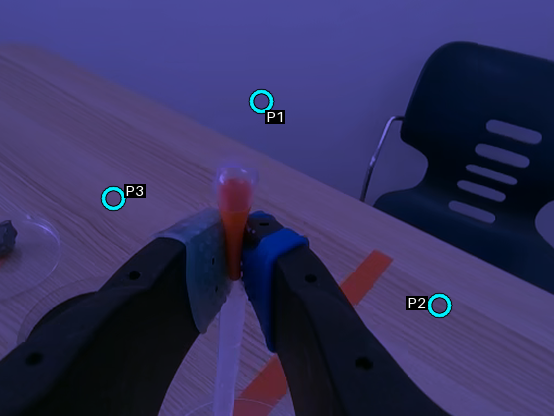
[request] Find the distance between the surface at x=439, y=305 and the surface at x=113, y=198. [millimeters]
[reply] 299 millimetres
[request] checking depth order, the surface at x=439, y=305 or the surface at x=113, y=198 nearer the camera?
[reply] the surface at x=439, y=305
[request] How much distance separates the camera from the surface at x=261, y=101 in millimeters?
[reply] 1034 millimetres
